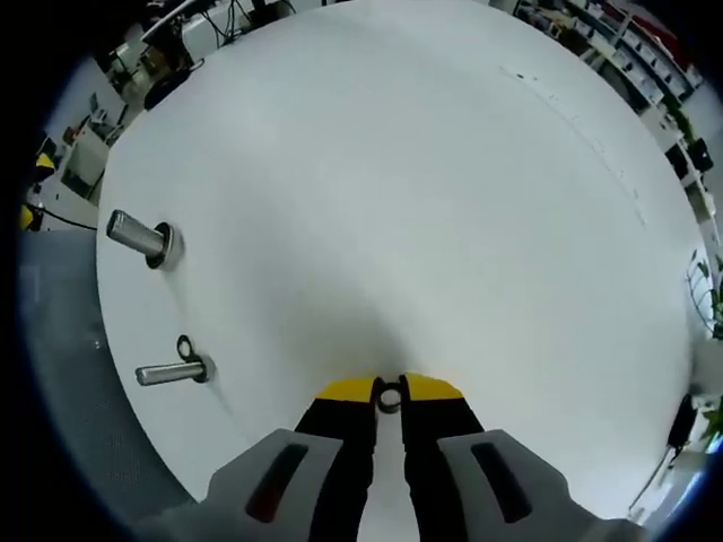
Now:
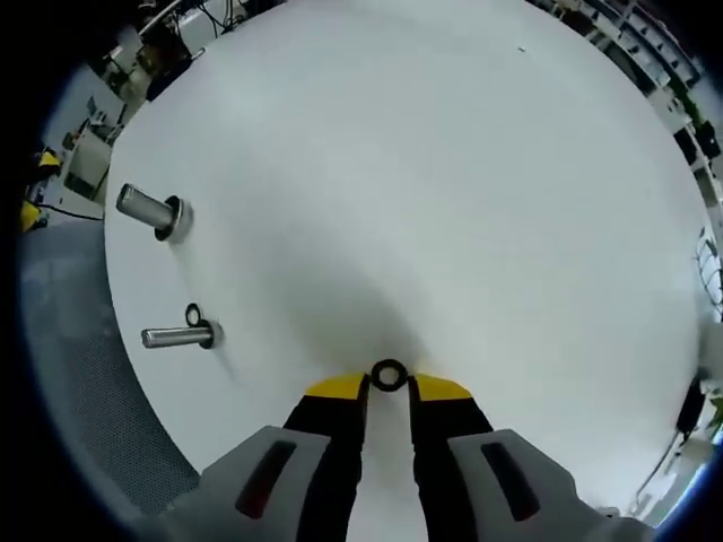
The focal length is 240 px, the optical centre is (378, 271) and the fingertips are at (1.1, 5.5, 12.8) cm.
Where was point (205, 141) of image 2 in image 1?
[198, 162]
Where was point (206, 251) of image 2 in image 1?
[198, 278]
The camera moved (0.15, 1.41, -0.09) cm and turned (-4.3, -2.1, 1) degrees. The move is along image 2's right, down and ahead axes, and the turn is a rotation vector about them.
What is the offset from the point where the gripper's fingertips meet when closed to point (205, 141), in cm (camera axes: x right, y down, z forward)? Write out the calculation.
In image 1: (198, 162)
Lens distortion: too large to triangulate
Estimated depth: about 15.8 cm
Right of the camera: about -16.5 cm
Down from the camera: about -12.4 cm
From the fingertips = (right, down, depth) - fingertips = (-16.5, -12.4, 15.8) - (1.1, 5.5, 12.8) = (-17.6, -17.9, 3.0) cm
If I closed now, would that point be between the fingertips? no
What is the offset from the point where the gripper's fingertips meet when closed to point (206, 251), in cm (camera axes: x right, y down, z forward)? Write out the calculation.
In image 1: (198, 278)
Lens distortion: too large to triangulate
Estimated depth: about 14.0 cm
Right of the camera: about -12.4 cm
Down from the camera: about -1.5 cm
From the fingertips = (right, down, depth) - fingertips = (-12.4, -1.5, 14.0) - (1.1, 5.5, 12.8) = (-13.5, -7.0, 1.2) cm
If I closed now, would that point be between the fingertips? no
